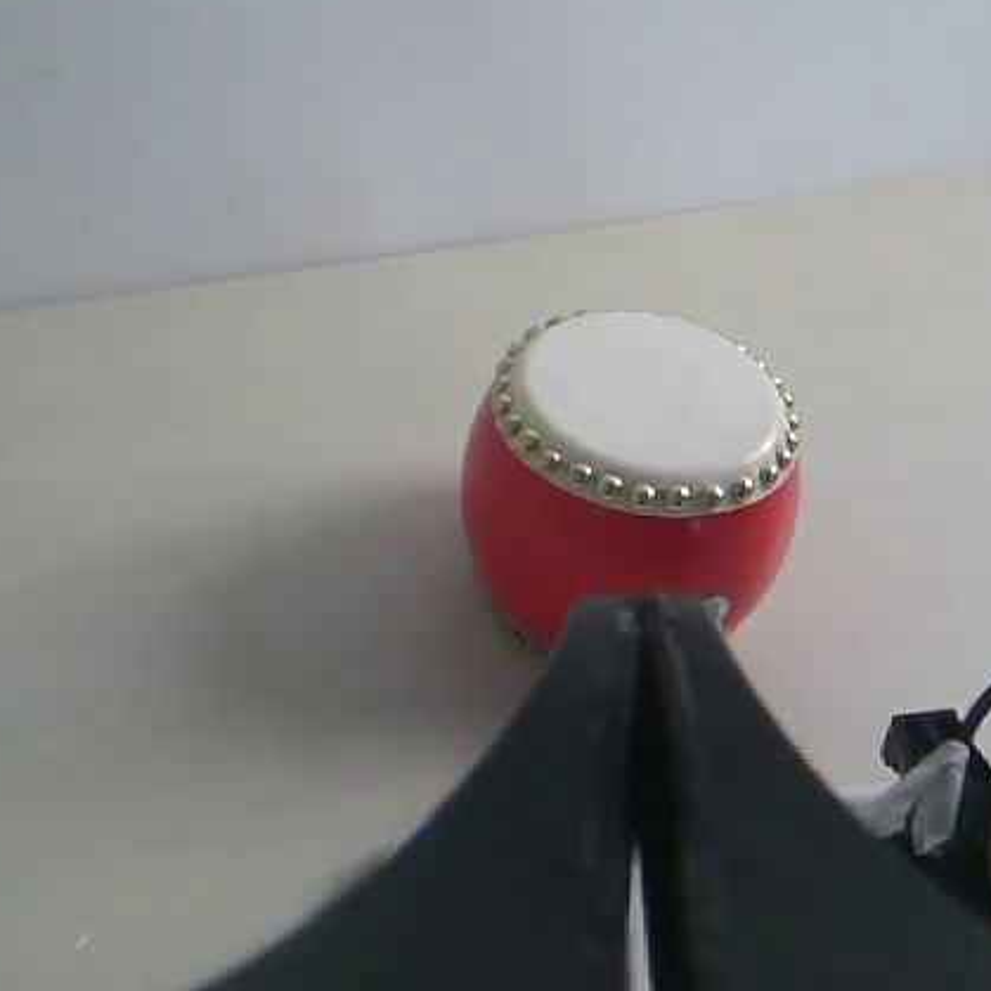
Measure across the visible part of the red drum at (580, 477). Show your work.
Physical size ≈ 12.8 cm
Endpoints: (463, 491), (794, 453)
Size in pixels = √((794 - 463)² + (491 - 453)²) = 333 px
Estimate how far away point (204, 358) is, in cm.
58.9
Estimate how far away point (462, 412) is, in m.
0.586
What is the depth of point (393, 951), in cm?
6.0
